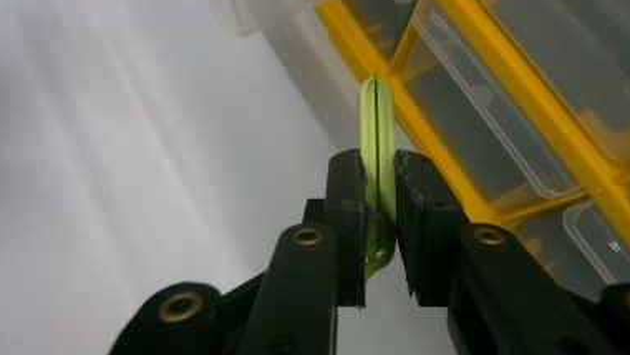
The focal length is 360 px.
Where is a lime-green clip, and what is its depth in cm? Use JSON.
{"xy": [375, 92], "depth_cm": 8.7}
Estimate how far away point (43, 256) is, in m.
0.21
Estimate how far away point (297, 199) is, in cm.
24.3
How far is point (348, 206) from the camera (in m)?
0.07
